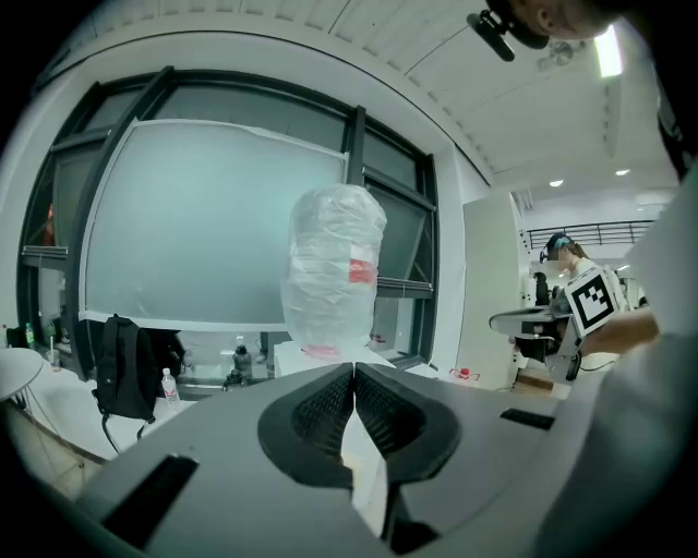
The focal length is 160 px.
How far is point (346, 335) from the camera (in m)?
0.378
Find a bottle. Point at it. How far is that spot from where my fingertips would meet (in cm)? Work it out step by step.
Where the fingertips would meet: at (362, 355), depth ≈ 11.0 cm
Bottle: at (338, 223), depth ≈ 37.4 cm
Forward = object depth - fingertip depth = 37.4 - 11.0 = 26.4 cm
Right of the fingertips ≈ -3.8 cm
Down from the fingertips ≈ -18.6 cm
Straight-line distance = √(forward² + right² + down²) = √(26.4² + (-3.8)² + (-18.6)²) = 32.5 cm
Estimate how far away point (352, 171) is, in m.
0.990
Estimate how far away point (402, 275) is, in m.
1.454
